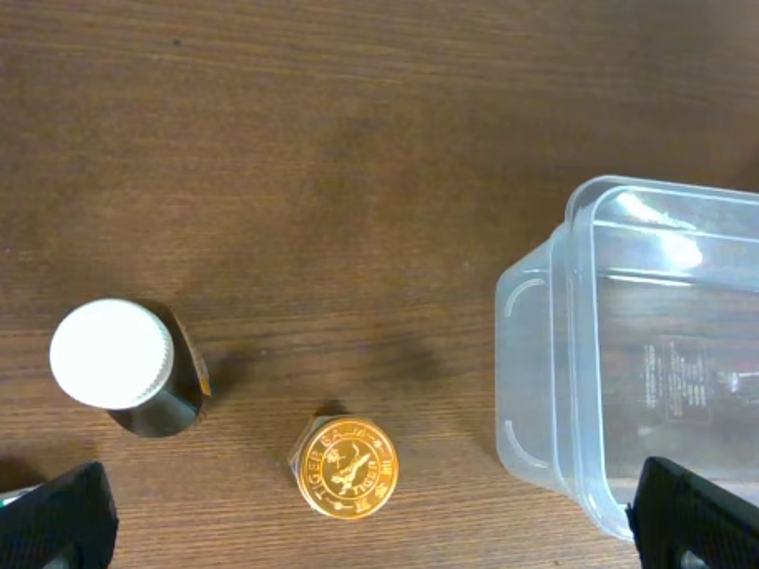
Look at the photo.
Input: How wide must the gripper open to fit around the gold-lidded jar? Round it.
Output: approximately 4 cm
Input: At what distance from the camera does the container appear? Round it.
Output: approximately 32 cm
Input: Estimate the distance between the camera and the gold-lidded jar. Round it.
Output: approximately 21 cm
Input: how far is it the container at column 710, row 347 to the gold-lidded jar at column 342, row 468
Round it.
Output: approximately 24 cm
